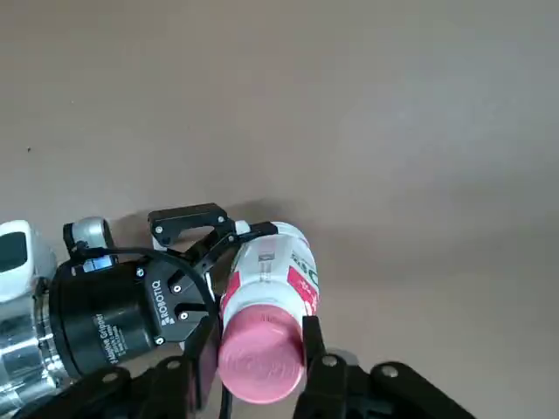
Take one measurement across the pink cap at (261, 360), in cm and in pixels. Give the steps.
True span ≈ 3.9 cm
Edge pixels: (261, 305), (261, 403)
Apparent span = 403 - 305 = 98 px
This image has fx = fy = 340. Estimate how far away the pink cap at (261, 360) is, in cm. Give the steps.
Distance from the camera = focal length · true span / apparent span = 340 · 3.9 / 98 = 13.5 cm
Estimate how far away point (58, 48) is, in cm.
34.6
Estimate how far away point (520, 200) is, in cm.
33.4
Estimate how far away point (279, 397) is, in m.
0.137
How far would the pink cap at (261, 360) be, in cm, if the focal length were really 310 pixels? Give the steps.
Distance from the camera = focal length · true span / apparent span = 310 · 3.9 / 98 = 12.3 cm
